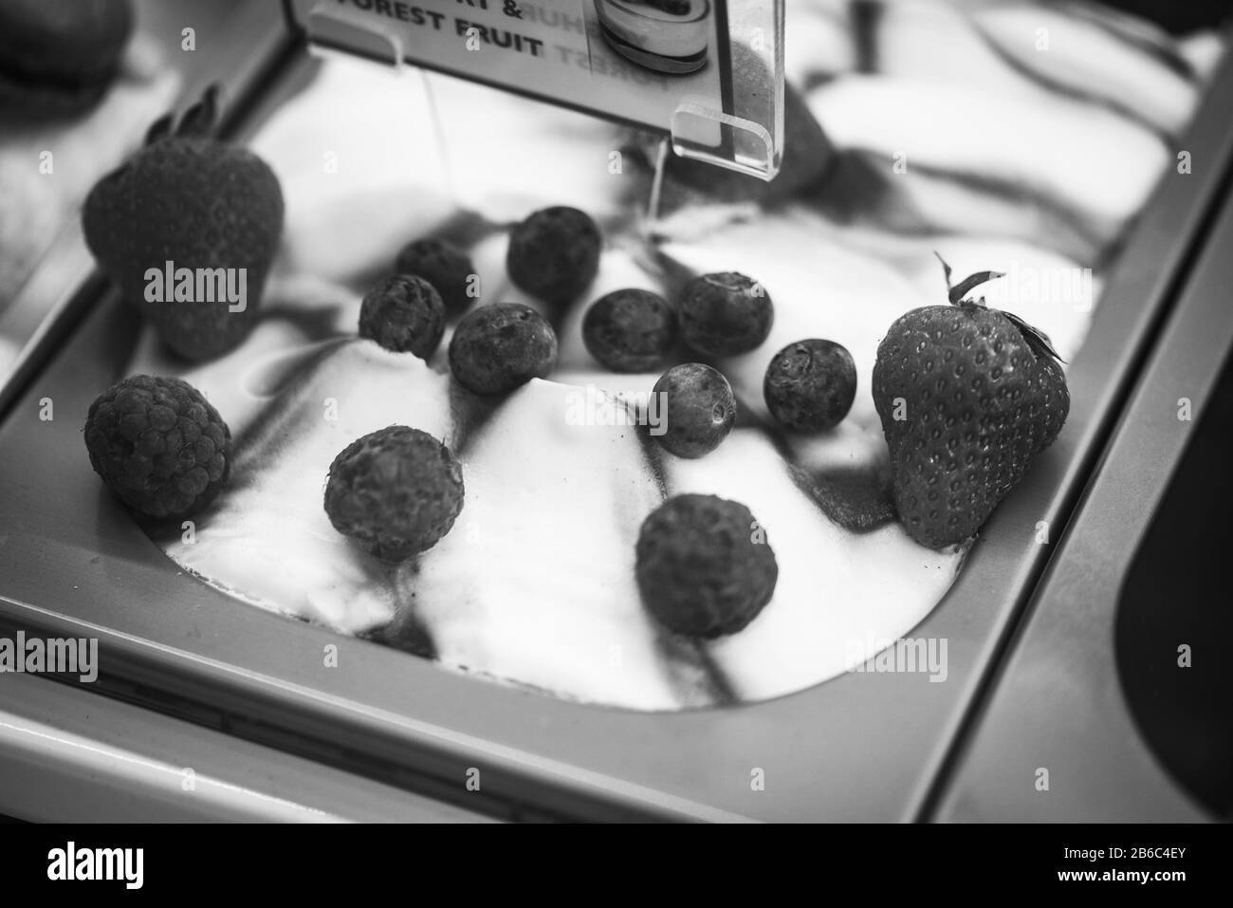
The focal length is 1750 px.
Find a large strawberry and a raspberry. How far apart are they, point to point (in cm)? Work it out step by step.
Large strawberry: pixel (965, 410), depth: about 26.4 cm
Raspberry: pixel (158, 446), depth: about 26.7 cm
Gap across the image: about 12.3 cm
Depth gap = 26.7 - 26.4 = 0.3 cm
Straight-line distance = sqrt(gap across the image^2 + depth gap^2) = sqrt(12.3^2 + 0.3^2) = 12.3 cm
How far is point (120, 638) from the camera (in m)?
0.266
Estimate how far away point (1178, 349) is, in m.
0.295
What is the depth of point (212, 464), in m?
0.274
